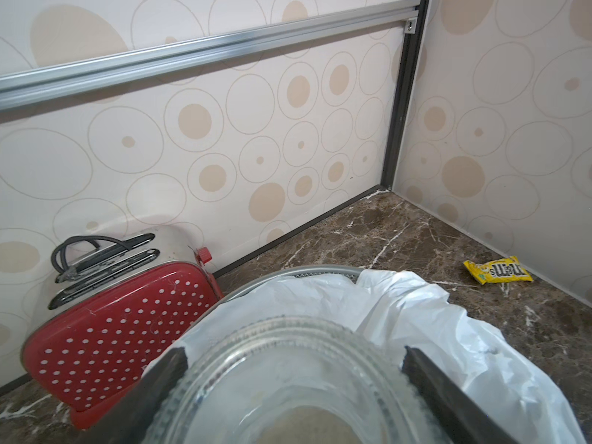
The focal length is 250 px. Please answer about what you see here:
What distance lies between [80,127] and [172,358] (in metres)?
0.43

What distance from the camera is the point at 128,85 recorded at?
373 millimetres

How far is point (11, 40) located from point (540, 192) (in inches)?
34.93

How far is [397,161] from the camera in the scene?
797 mm

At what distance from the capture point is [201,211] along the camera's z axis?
54.6 centimetres

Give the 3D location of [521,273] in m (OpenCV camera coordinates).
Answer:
(0.466, 0.100, 0.511)

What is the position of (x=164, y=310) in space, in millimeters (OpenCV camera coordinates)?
(-206, 131, 388)

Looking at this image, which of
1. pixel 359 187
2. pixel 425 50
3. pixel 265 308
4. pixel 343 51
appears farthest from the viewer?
pixel 359 187

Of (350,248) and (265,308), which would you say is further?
(350,248)

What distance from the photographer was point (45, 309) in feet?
1.13

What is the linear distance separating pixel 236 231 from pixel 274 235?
4.55 inches

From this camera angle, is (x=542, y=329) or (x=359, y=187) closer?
(x=542, y=329)

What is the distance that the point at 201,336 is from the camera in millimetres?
198

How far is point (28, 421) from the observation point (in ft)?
1.35

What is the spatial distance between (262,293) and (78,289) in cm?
32.2

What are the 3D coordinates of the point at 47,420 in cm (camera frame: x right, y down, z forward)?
(-41.5, 31.1, 41.0)

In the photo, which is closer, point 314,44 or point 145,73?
point 145,73

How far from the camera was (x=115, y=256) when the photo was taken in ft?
1.35

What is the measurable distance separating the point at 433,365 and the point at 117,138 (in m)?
0.49

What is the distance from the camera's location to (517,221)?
0.57 m

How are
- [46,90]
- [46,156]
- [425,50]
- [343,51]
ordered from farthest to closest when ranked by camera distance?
[425,50] → [343,51] → [46,156] → [46,90]

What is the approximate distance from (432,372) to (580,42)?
2.029ft

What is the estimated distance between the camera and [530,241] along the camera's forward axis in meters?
0.56
